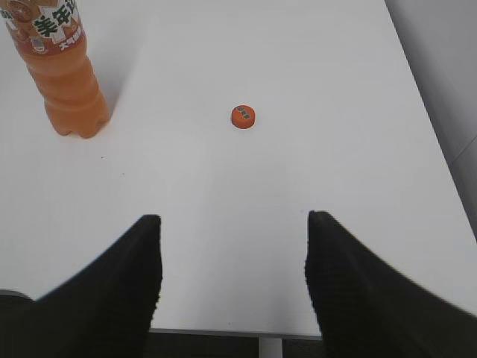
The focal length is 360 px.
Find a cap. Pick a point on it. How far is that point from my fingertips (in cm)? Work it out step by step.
Where the fingertips would meet: pixel (236, 242), depth: about 12.1 cm
Cap: pixel (244, 116), depth: about 42.3 cm
Forward = object depth - fingertip depth = 42.3 - 12.1 = 30.2 cm
Right of the fingertips: about 0.6 cm
Down from the fingertips: about -8.2 cm
Straight-line distance = sqrt(forward^2 + right^2 + down^2) = sqrt(30.2^2 + 0.6^2 + (-8.2)^2) = 31.3 cm
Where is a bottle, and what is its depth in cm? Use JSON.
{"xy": [63, 83], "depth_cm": 32.7}
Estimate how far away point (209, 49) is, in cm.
51.4
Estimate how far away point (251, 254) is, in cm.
34.3
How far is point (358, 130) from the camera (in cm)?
44.8
